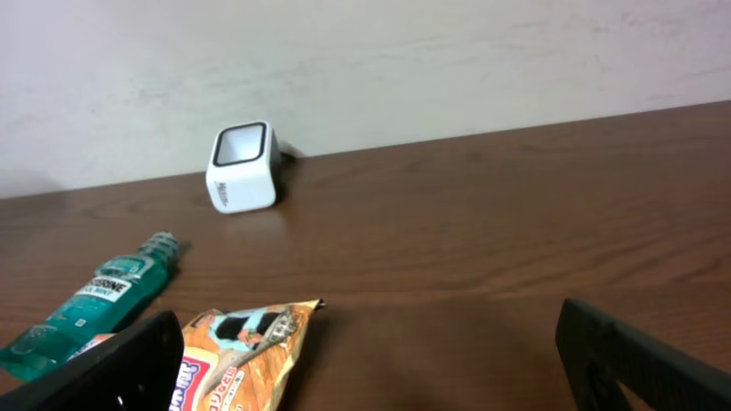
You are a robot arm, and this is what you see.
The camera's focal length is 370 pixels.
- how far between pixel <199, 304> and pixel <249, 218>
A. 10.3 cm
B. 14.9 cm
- B
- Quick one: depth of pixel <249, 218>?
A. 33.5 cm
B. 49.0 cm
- B
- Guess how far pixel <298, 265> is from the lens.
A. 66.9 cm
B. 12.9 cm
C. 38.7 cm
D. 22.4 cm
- C
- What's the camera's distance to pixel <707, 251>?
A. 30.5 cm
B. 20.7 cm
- A
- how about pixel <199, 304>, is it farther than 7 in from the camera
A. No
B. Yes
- B
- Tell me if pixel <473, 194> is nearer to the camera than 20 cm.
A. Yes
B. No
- B
